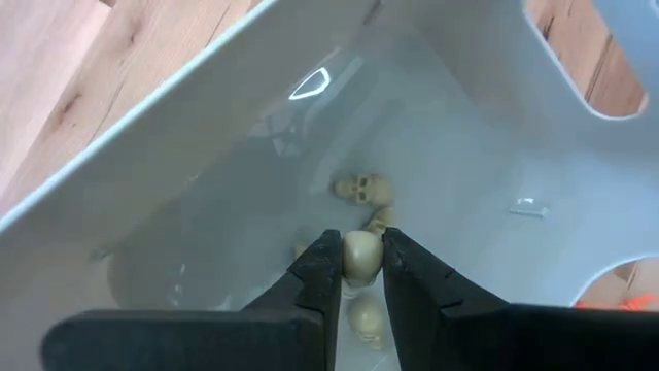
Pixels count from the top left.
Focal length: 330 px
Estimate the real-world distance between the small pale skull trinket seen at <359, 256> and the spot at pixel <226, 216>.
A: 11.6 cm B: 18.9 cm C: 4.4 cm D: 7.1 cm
D

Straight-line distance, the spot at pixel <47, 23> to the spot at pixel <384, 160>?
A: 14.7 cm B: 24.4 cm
A

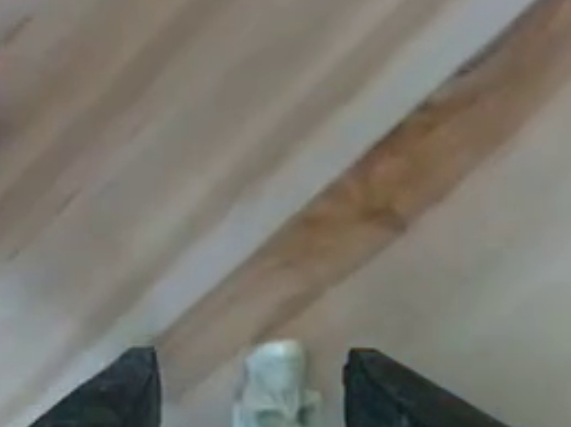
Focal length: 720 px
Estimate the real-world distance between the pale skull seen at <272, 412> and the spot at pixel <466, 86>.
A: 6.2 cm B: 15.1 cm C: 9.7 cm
A

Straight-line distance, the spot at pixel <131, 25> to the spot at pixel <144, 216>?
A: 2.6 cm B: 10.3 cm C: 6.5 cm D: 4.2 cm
A

